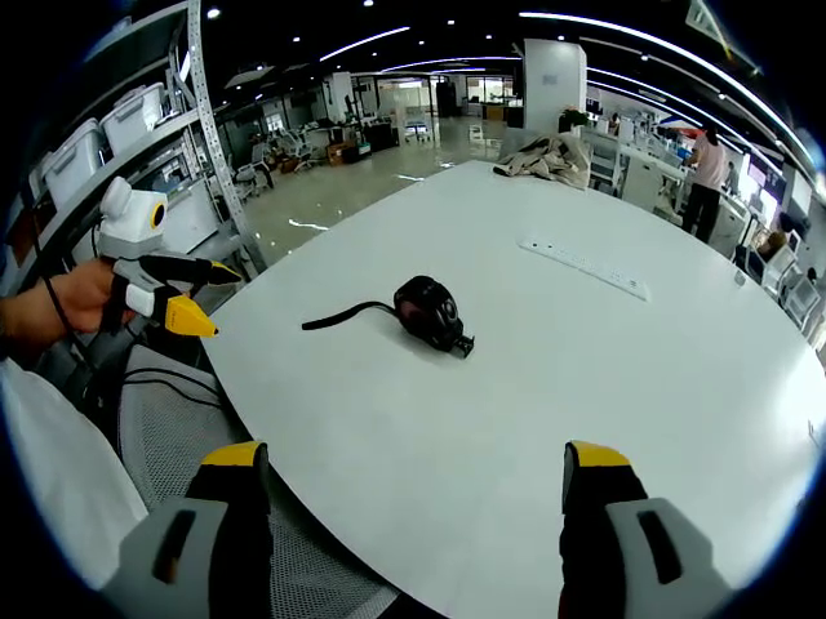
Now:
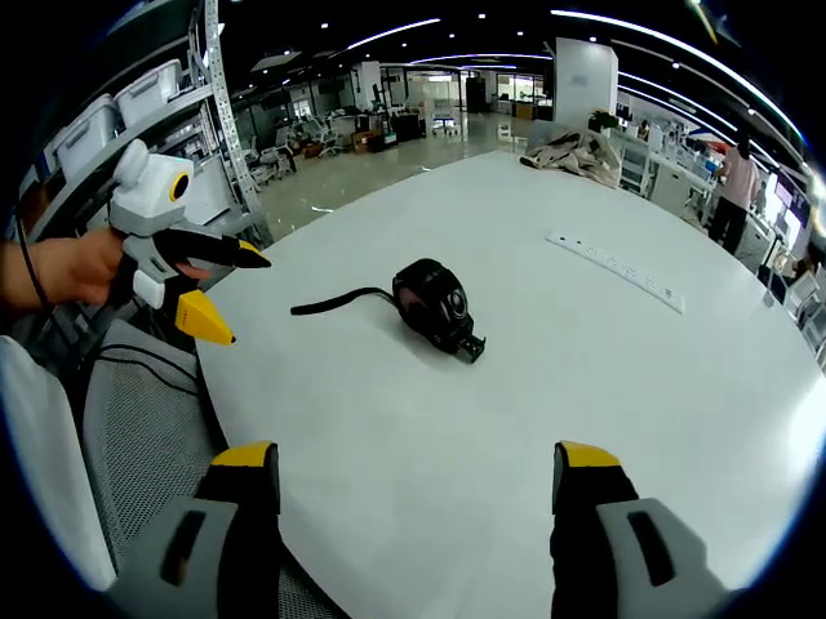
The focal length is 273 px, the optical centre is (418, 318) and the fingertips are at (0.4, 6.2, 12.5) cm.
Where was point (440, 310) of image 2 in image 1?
[437, 316]
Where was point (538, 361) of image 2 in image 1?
[520, 355]
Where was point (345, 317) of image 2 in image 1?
[351, 329]
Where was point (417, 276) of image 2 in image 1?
[415, 290]
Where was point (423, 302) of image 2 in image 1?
[422, 311]
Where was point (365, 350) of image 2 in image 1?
[374, 355]
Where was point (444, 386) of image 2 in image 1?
[441, 383]
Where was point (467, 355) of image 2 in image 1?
[460, 352]
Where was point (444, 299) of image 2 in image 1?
[439, 308]
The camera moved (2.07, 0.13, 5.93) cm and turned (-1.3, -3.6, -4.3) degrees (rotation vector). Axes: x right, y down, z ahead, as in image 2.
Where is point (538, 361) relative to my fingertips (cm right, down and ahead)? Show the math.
Match in image 1: (520, 355)
Lens distortion: small
Corrected for the turn = (520, 355) rotated by (1.3, 3.6, 4.3) degrees = (537, 358)
Disparity in y = 358 - 361 = -3 px, too small to triangulate
Depth by eye: about 28.1 cm
Right of the camera: about 13.5 cm
Down from the camera: about 4.8 cm
Offset = (right, down, depth) - fingertips = (13.5, 4.8, 28.1) - (0.4, 6.2, 12.5) = (13.1, -1.4, 15.6) cm
Between the fingers? no
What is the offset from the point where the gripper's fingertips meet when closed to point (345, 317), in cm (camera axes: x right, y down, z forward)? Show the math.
Match in image 1: (351, 329)
Lens distortion: small
Corrected for the turn = (351, 329) rotated by (1.3, 3.6, 4.3) degrees = (369, 318)
Disparity in x = 369 - 345 = 24 px
Pixels from centre = 369 - 418 = -49 px
Depth = (focal length * move right - pixels from centre * move ahead) / disparity = (273 * 2.07 - (-49) * 5.93) / 24 = (565.11 - (-290.57)) / 24 = 855.68 / 24 = 35.7 cm
Right of the camera: about -9.7 cm
Down from the camera: about -0.1 cm
Offset = (right, down, depth) - fingertips = (-9.7, -0.1, 35.7) - (0.4, 6.2, 12.5) = (-10.1, -6.3, 23.2) cm
Between the fingers? no
